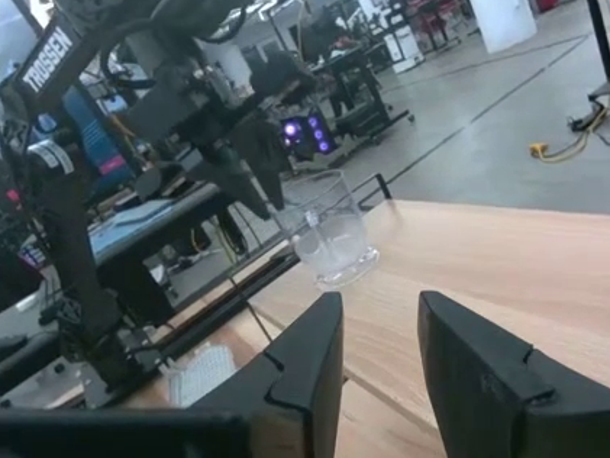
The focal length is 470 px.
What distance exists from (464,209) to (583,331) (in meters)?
0.201

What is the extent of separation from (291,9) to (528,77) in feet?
8.135

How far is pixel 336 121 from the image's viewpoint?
4927 mm

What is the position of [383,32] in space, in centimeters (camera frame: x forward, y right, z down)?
(524.1, 88.6, -221.0)

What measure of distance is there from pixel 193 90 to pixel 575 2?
6.561 metres

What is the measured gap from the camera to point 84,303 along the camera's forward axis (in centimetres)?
69.1

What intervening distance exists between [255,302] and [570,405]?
1.381 ft

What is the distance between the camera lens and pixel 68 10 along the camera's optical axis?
1.376ft

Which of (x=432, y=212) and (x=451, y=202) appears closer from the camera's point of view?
(x=432, y=212)

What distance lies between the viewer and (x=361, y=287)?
390mm

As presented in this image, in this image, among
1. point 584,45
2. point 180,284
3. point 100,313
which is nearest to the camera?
point 100,313

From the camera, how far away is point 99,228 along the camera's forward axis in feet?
4.561

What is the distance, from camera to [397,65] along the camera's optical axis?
17.991 ft

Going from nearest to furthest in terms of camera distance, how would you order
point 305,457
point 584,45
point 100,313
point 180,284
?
point 305,457 → point 100,313 → point 180,284 → point 584,45

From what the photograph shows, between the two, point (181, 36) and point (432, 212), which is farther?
point (432, 212)

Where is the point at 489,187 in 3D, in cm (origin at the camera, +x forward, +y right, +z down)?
(288.3, 115.5, -25.9)

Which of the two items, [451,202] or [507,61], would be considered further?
[507,61]

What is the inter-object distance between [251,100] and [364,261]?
0.171 metres

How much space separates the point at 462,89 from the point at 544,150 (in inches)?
89.98

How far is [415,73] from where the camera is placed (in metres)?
5.641

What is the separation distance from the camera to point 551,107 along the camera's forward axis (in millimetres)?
3512

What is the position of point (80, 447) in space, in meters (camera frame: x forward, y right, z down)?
(0.037, -0.017, 0.017)

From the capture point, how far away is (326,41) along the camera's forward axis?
4.966 meters
